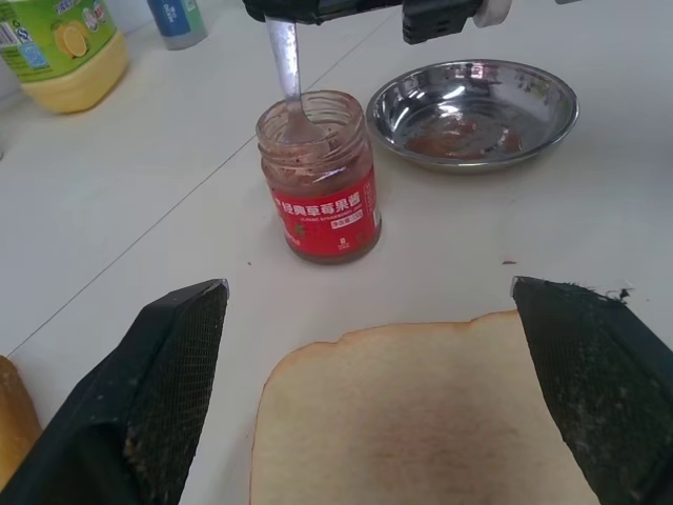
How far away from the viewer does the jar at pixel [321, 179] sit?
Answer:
roughly 0.191 meters
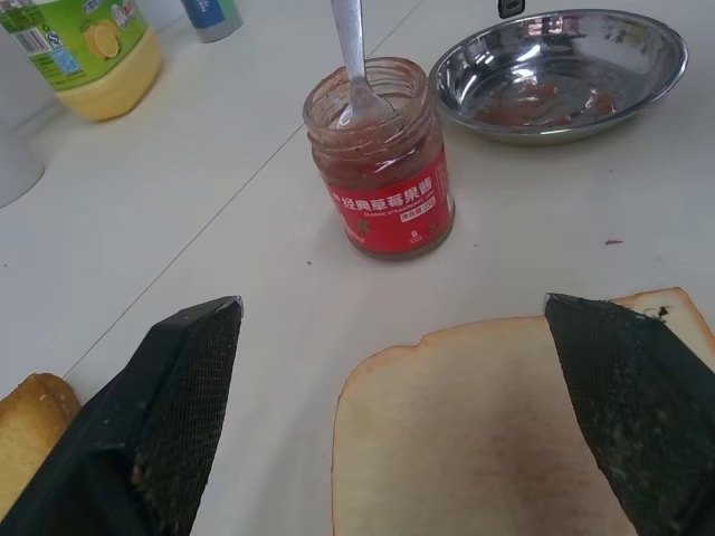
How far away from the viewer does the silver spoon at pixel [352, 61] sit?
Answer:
roughly 0.173 meters
